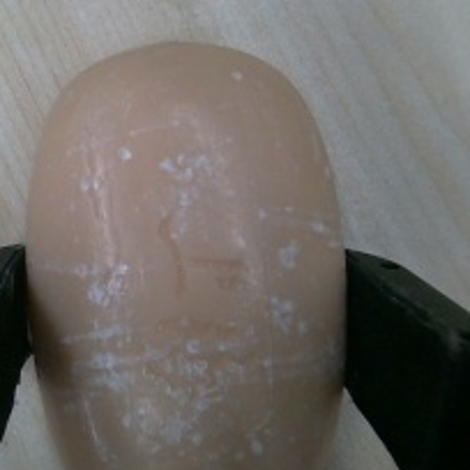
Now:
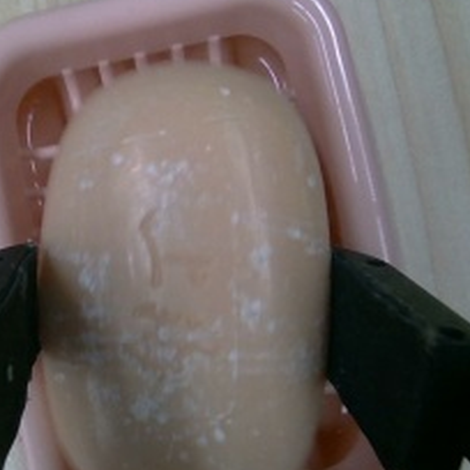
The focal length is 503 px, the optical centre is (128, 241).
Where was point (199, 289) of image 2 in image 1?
moved
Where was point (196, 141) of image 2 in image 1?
moved
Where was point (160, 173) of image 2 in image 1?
moved
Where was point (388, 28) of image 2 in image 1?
out of view
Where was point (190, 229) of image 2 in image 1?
moved
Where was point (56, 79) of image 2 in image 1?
out of view
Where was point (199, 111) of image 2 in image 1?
moved
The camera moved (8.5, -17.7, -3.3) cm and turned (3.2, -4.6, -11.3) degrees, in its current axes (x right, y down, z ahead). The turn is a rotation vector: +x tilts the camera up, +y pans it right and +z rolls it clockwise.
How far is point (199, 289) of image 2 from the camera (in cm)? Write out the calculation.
In image 1: it moved, so can't triangulate
Depth by eye ~ 7.3 cm
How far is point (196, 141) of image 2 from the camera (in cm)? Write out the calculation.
In image 1: it moved, so can't triangulate
Depth by eye ~ 7.5 cm
